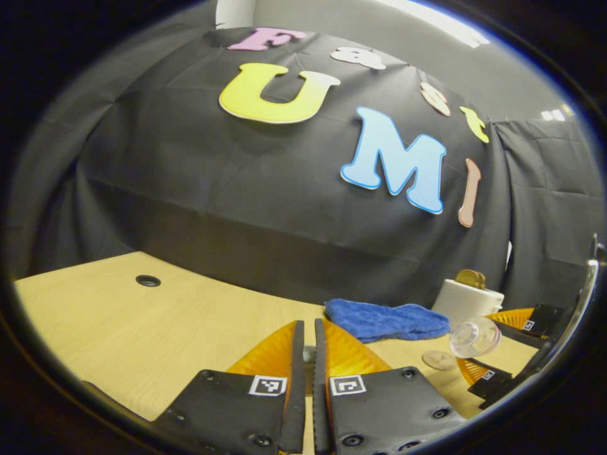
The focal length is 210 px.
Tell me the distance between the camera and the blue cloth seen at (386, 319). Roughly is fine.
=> 40 cm
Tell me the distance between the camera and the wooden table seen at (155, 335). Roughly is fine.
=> 19 cm
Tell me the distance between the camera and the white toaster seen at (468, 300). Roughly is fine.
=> 41 cm
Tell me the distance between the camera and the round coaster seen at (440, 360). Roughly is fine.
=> 25 cm
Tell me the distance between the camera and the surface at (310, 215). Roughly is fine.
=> 52 cm
